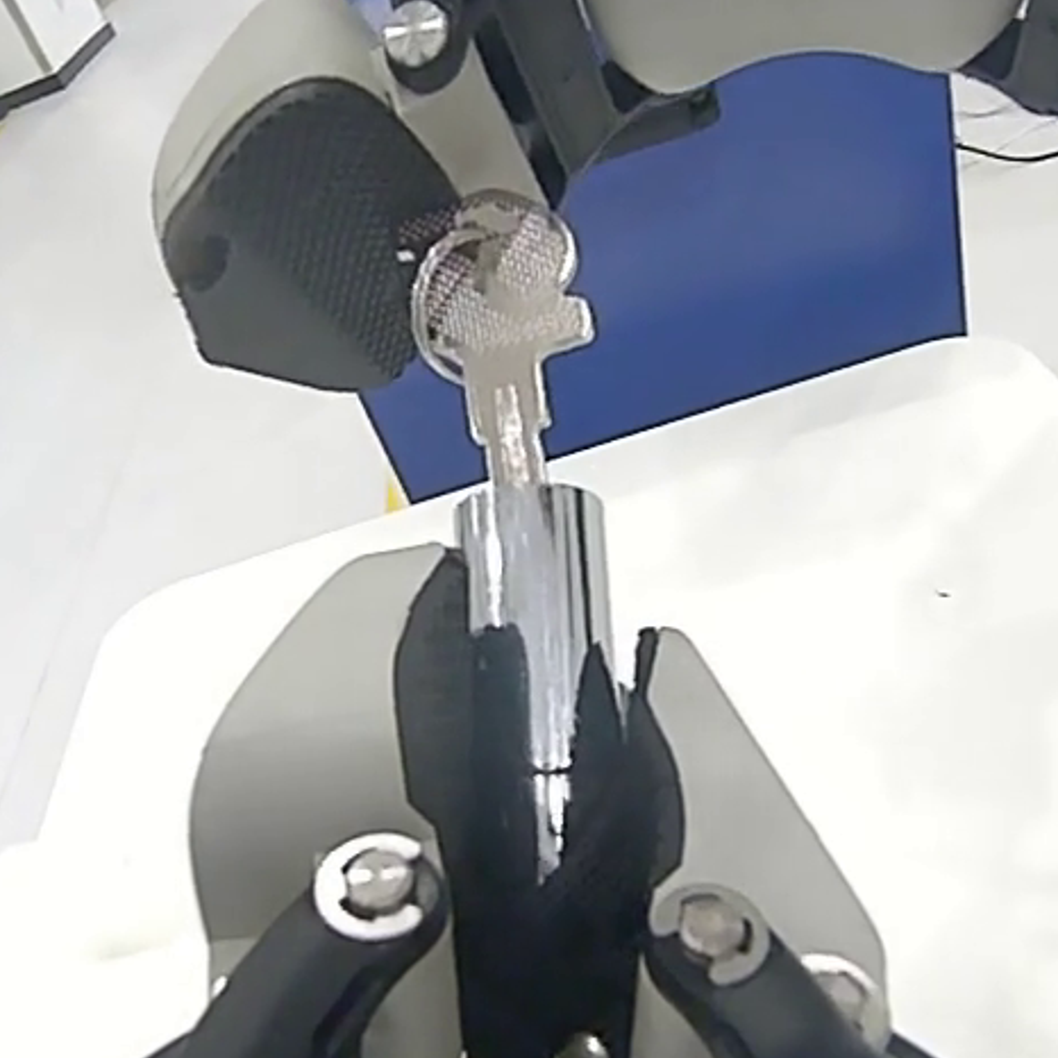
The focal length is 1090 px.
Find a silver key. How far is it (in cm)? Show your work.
Location: (493, 312)
Edge pixels: (411, 311), (557, 356)
Size in pixels = √((557 - 411)² + (356 - 311)²) = 153 px
Physical size ≈ 2.1 cm
Depth = focal length · physical size / size in pixels = 1090 · 2.1 / 153 = 15.0 cm
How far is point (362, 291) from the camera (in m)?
0.150
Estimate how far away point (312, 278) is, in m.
0.146
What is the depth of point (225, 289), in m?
0.144
